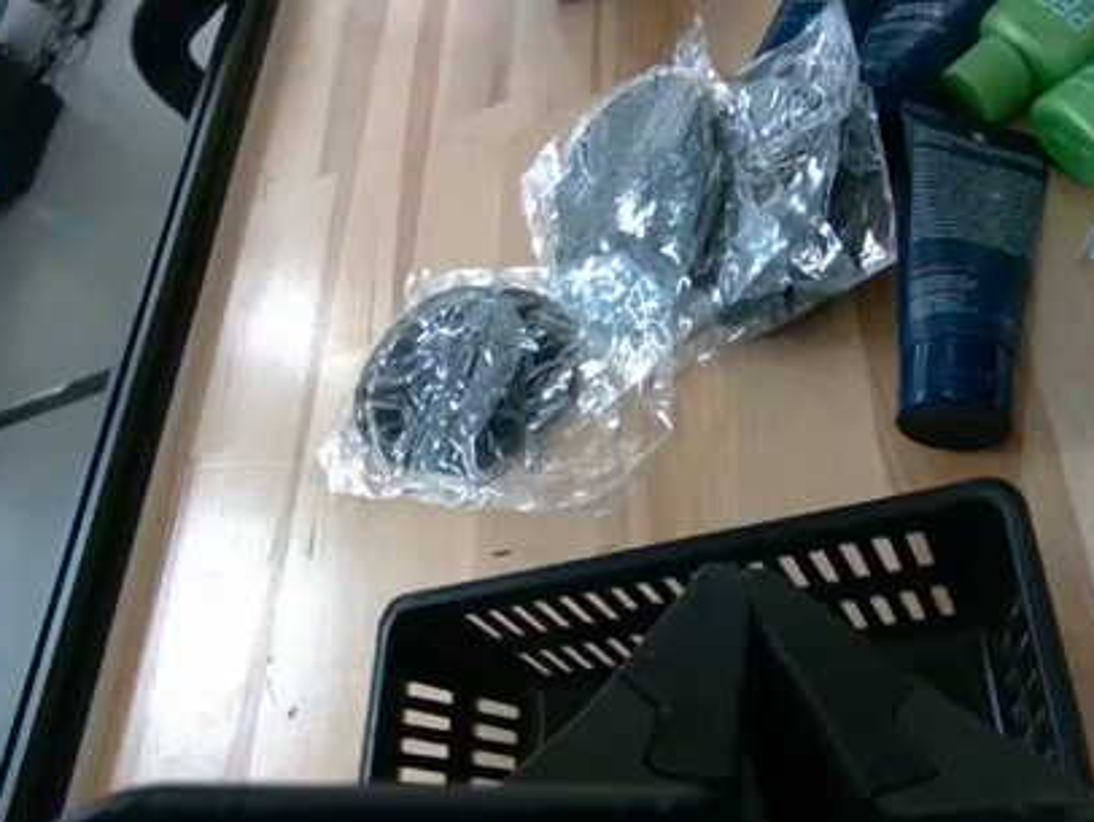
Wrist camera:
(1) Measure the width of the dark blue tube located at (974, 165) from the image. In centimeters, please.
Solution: 3.4cm
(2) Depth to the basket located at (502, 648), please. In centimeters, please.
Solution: 23.3cm
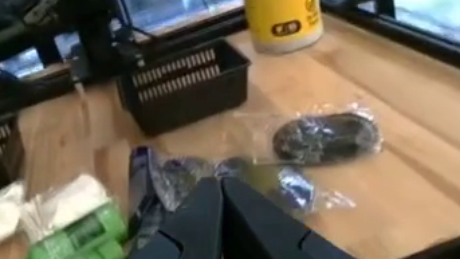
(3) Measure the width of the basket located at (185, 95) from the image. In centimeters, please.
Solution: 14.8cm
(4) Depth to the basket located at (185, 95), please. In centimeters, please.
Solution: 49.9cm
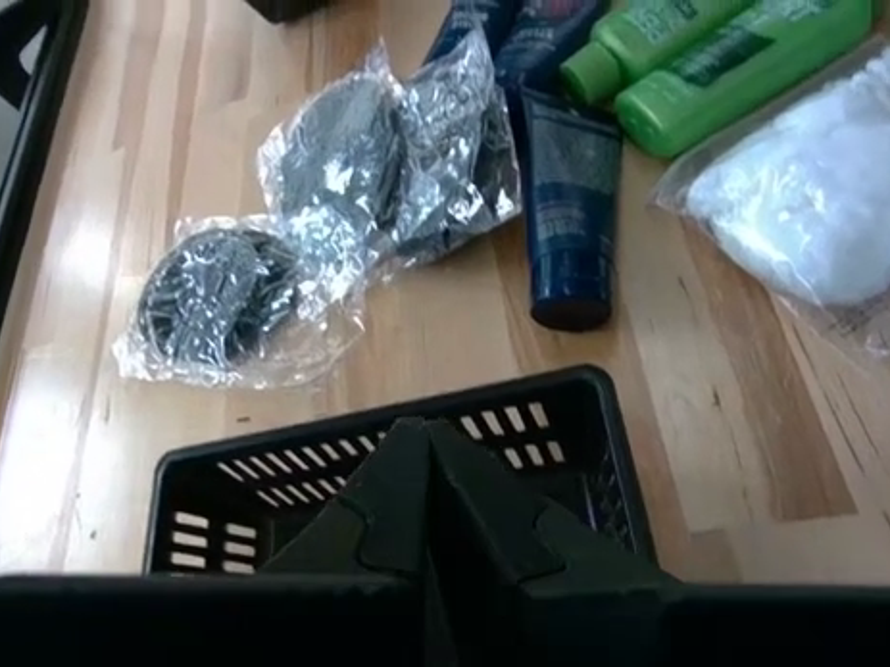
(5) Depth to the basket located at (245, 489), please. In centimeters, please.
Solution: 23.6cm
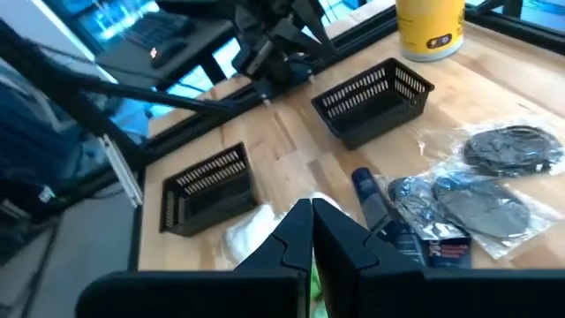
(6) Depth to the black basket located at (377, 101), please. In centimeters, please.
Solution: 49.5cm
